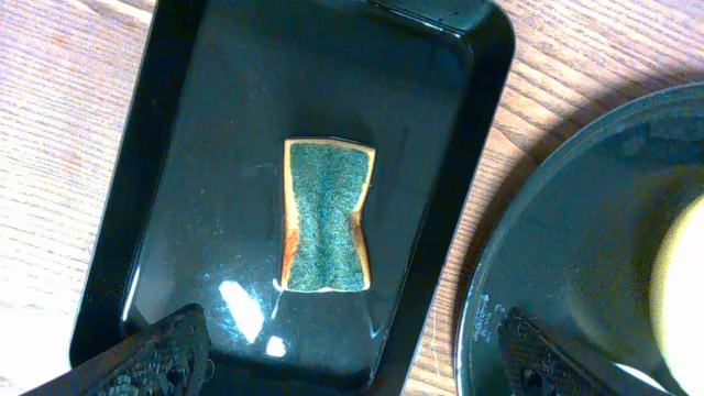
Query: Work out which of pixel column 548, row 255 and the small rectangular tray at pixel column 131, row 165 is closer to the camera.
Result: That's the small rectangular tray at pixel column 131, row 165.
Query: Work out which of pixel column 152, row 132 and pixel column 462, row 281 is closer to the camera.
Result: That's pixel column 152, row 132.
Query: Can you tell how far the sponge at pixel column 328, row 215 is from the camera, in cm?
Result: 22.0 cm from the camera.
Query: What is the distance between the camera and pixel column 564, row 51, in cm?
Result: That's 24.5 cm.
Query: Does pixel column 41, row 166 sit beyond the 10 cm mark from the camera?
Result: Yes.
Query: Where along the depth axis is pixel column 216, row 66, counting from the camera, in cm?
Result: Maybe 22.1 cm.
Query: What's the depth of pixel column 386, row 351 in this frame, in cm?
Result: It's roughly 24.5 cm from the lens.
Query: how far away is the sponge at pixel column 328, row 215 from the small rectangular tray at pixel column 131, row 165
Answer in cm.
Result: Best guess: 11.3 cm.
